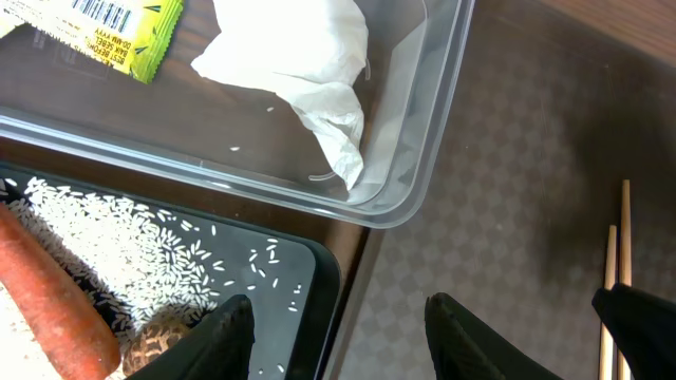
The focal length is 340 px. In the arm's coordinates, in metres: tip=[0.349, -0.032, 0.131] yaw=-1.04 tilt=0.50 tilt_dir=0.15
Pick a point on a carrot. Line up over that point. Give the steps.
Carrot: pixel (74, 334)
Spot straight below the gripper: (297, 241)
Error right in the picture ≈ -0.120 m
Error up in the picture ≈ -0.044 m
Picture right, in the arm's axes = (cos(yaw), sin(yaw)) = (cos(-1.04), sin(-1.04)) = (0.506, -0.862)
Picture up, in the arm's axes = (-sin(yaw), cos(yaw)) = (0.862, 0.506)
Move = error right · picture right + error up · picture up = -0.120 · (0.506, -0.862) + (-0.044) · (0.862, 0.506) = (-0.099, 0.081) m
Goal = tip + move = (0.349, -0.032) + (-0.099, 0.081) = (0.250, 0.049) m
Length of the move = √((-0.099)² + 0.081²) = 0.128 m
Lined up before moving (within 0.02 m)? 0.128 ≥ 0.02, so no
